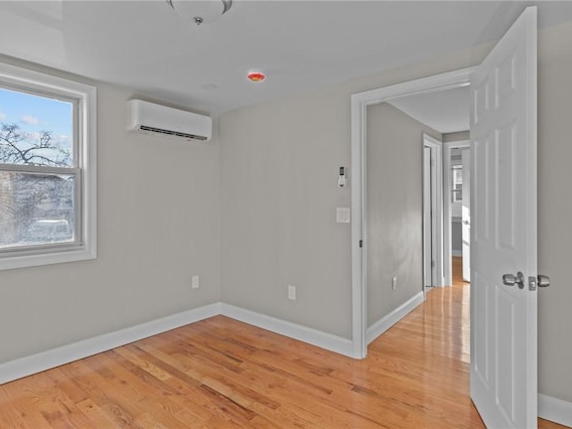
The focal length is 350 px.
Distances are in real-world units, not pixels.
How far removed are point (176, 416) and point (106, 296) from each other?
1420 mm

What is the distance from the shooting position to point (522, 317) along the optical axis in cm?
159

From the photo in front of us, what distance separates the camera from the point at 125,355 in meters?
2.94

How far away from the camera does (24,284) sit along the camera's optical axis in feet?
8.50

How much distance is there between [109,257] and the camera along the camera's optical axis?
309 centimetres

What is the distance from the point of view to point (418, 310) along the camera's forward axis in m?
4.25

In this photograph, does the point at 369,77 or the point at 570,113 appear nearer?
the point at 570,113

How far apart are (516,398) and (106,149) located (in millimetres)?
3309

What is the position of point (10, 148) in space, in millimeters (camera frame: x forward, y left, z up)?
(2564, 2048, 490)

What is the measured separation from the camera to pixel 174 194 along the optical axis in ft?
11.9

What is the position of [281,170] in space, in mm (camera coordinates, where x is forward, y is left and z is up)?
(3523, 48, 438)

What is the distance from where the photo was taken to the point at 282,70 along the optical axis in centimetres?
277

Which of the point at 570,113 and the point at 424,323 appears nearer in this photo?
the point at 570,113

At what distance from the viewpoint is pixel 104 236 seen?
306 cm

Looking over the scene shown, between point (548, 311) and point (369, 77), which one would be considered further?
point (369, 77)

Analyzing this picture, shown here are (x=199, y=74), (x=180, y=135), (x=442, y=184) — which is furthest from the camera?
(x=442, y=184)

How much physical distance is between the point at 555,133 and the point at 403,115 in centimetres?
213

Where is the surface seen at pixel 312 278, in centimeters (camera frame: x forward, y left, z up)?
(330, -25, -60)

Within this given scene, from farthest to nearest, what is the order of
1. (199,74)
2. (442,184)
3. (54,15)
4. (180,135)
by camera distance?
(442,184) → (180,135) → (199,74) → (54,15)

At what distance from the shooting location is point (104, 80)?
9.57 ft

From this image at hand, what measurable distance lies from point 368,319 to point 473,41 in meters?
2.36

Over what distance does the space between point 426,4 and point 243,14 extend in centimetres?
97

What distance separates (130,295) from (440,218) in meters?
4.32
